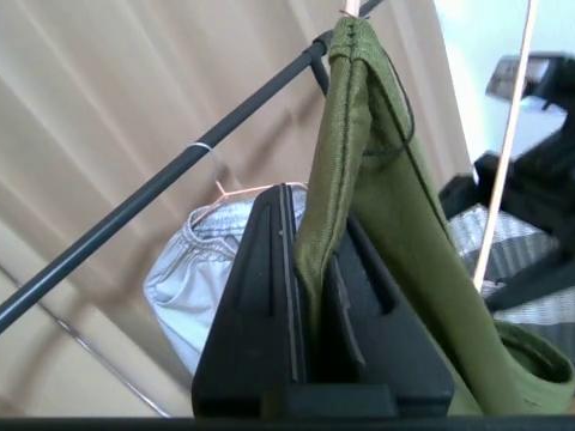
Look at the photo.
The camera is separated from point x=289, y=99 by 35.6 inches.
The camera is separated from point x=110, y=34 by 24.1 inches.
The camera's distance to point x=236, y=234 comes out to 25.1 inches.
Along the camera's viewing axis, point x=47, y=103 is 21.9 inches out.
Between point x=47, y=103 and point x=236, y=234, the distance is 13.4 inches.
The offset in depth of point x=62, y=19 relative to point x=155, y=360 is -3.9 inches.
